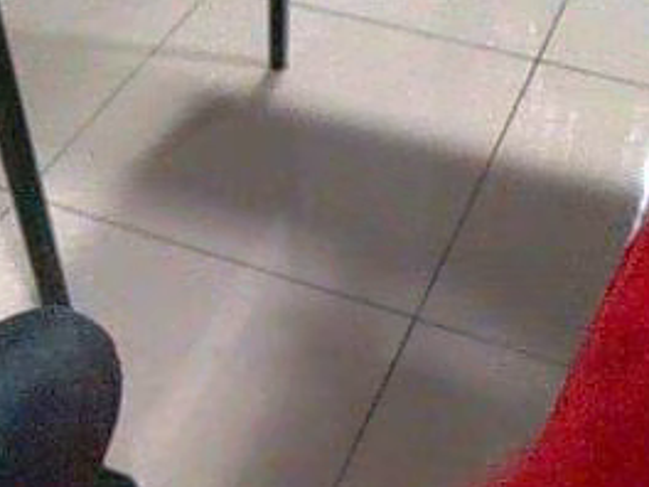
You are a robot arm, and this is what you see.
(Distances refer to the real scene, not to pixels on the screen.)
How far would I have to move to get from the spot at pixel (x=244, y=311) to the spot at pixel (x=414, y=380) in a straight line?
=> 203 millimeters
Tell me how far into the scene the spot at pixel (x=414, y=380) sits, measured from the camera.
=> 1028 millimeters
Camera-to-spot at pixel (x=394, y=323) range?
=> 1076 millimeters
Give me the range from the camera to the spot at pixel (x=436, y=375).
=> 1030 millimeters
